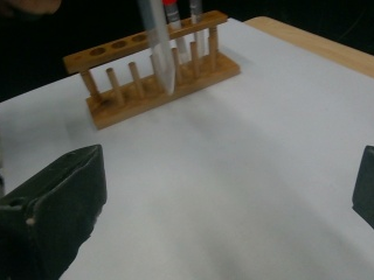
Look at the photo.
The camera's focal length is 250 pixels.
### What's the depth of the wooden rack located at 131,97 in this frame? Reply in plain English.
In this image, the depth of the wooden rack located at 131,97 is roughly 0.385 meters.

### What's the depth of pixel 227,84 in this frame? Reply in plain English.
In this image, the depth of pixel 227,84 is roughly 0.400 meters.

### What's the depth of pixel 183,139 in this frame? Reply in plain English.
In this image, the depth of pixel 183,139 is roughly 0.329 meters.

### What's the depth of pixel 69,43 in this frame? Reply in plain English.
In this image, the depth of pixel 69,43 is roughly 0.997 meters.

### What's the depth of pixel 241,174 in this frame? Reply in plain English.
In this image, the depth of pixel 241,174 is roughly 0.276 meters.

